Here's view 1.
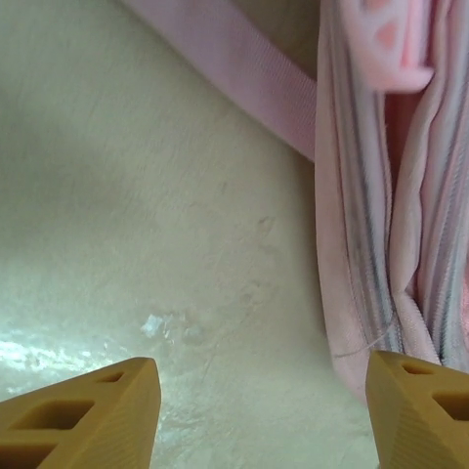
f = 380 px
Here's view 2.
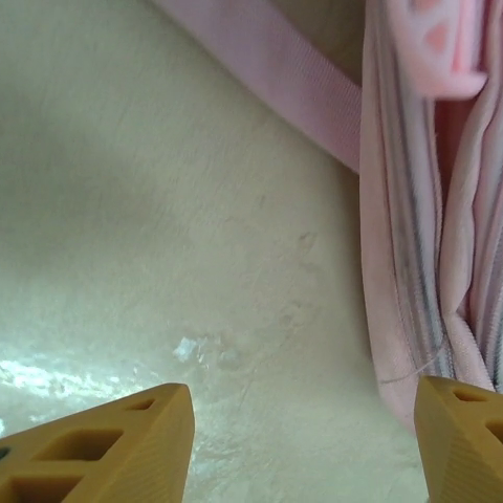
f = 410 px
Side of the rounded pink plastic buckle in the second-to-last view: right.
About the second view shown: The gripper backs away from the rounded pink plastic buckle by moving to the left.
